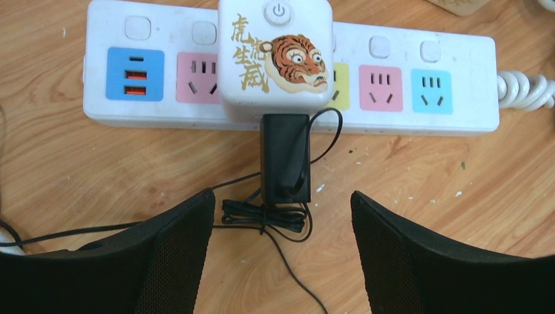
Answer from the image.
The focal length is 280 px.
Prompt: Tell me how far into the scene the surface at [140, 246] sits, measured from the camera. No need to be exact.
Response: 8 cm

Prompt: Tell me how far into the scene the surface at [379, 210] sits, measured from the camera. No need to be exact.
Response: 11 cm

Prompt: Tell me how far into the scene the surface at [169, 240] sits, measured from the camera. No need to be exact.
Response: 9 cm

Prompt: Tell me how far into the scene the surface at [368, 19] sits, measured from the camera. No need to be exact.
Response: 24 cm

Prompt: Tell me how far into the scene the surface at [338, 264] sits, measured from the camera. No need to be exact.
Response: 22 cm

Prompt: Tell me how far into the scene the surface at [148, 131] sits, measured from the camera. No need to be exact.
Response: 20 cm

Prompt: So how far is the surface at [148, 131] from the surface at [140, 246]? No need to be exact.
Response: 15 cm

